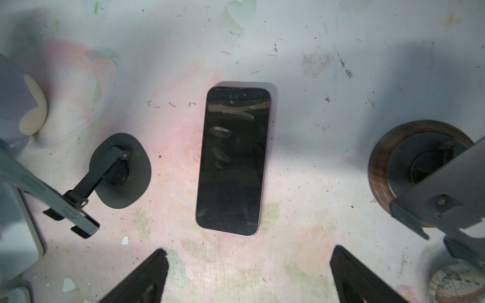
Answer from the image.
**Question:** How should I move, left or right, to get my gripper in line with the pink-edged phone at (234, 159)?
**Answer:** left

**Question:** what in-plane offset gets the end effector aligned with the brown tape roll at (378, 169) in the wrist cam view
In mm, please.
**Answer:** right 128; up 5

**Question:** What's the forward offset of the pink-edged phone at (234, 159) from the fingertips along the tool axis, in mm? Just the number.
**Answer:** 100

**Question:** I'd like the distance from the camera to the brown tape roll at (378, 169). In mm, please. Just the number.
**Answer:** 163

